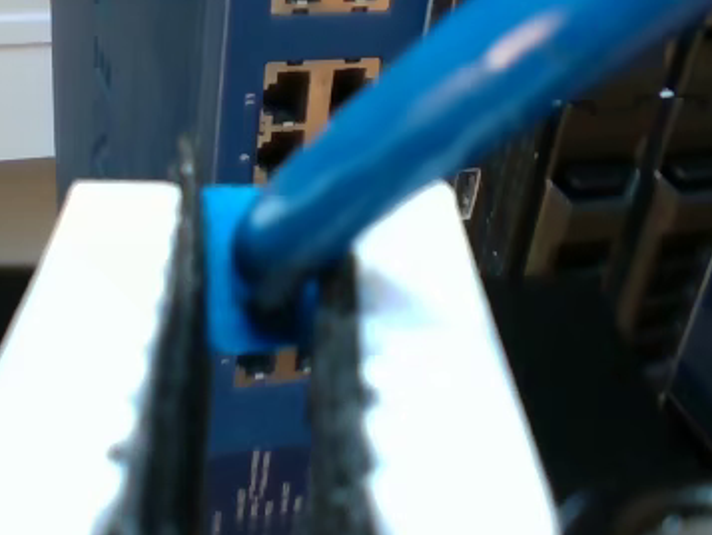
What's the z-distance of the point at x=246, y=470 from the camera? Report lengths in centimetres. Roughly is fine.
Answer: 31cm
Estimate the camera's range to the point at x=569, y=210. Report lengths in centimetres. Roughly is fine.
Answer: 28cm
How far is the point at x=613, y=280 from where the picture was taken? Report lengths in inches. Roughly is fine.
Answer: 12in
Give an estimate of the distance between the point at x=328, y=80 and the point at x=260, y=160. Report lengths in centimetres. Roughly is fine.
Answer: 2cm
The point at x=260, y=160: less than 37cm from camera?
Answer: yes
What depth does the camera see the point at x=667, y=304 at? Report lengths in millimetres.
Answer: 312mm
